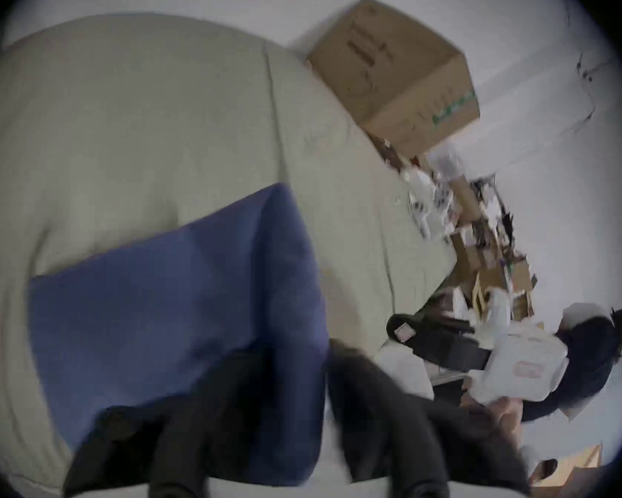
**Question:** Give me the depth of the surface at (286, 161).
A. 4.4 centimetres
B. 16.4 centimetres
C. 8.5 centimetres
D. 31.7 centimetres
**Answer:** D.

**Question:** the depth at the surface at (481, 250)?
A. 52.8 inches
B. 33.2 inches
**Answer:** A.

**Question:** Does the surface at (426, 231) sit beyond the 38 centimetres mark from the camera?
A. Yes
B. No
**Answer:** A.

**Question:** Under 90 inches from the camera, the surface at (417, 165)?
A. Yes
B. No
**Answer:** A.

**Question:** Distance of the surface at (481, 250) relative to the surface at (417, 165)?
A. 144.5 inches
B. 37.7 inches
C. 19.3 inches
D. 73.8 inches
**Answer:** B.

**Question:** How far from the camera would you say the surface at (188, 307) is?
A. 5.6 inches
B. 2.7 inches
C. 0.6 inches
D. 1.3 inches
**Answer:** A.

